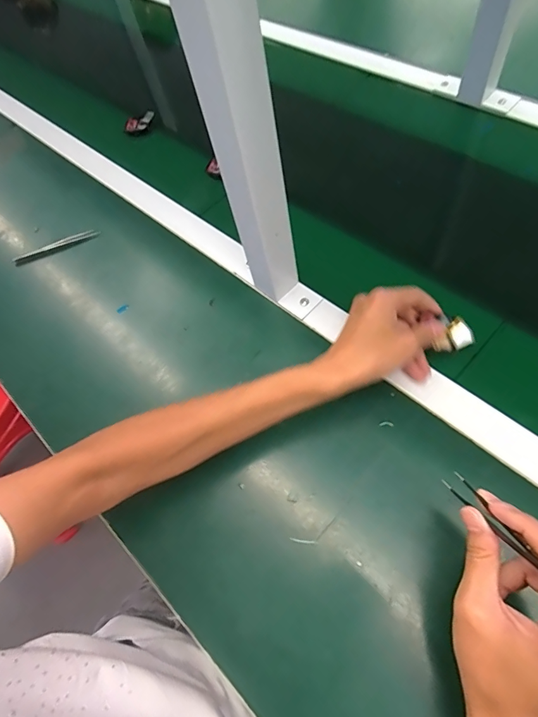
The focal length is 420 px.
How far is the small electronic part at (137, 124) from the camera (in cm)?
72.3
